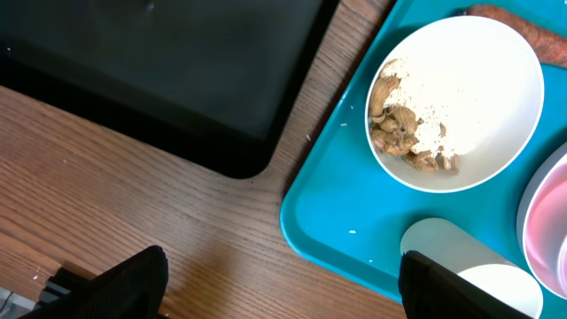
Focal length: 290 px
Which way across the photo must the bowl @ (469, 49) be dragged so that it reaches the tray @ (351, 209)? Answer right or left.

left

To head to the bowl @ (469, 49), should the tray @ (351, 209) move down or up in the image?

up

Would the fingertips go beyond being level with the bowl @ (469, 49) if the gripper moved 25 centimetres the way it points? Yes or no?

yes

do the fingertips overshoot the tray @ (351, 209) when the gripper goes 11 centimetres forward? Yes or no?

no

